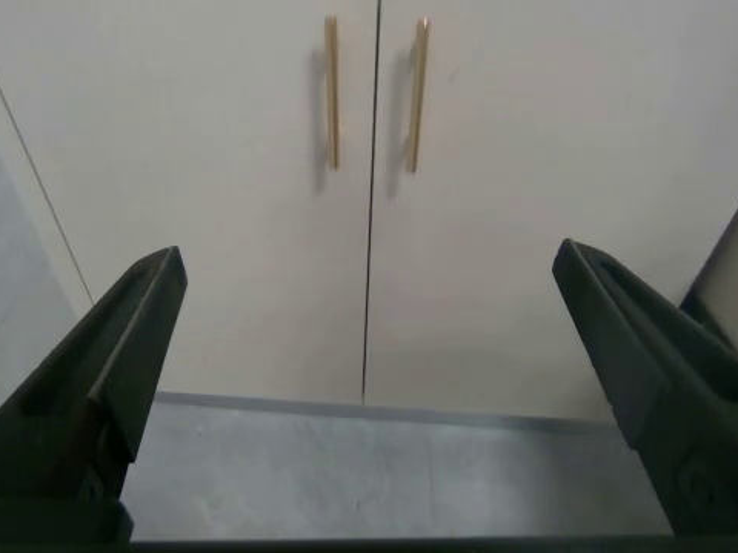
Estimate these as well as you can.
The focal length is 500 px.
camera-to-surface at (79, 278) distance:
66 cm
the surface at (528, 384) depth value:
75 cm
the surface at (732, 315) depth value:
57 cm
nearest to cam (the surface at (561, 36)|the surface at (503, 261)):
the surface at (561, 36)
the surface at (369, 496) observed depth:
81 cm
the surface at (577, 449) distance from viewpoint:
89 cm
